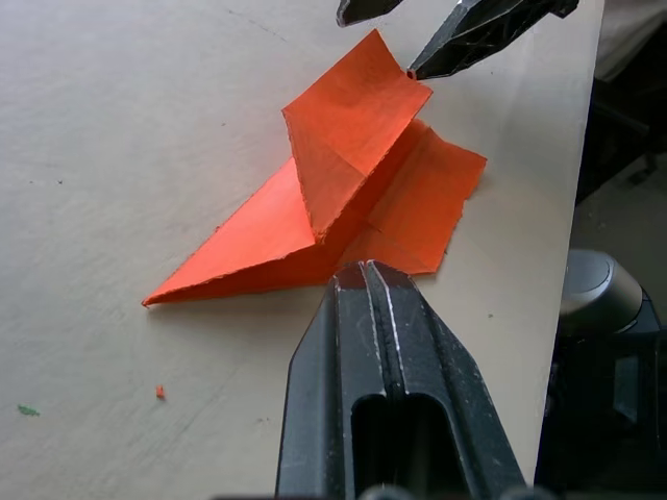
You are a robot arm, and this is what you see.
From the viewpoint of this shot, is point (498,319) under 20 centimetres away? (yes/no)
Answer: Yes
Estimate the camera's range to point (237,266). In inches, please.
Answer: Approx. 4.6 inches
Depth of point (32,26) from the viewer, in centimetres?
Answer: Approx. 15.4 centimetres
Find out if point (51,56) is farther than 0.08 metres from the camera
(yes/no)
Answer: Yes
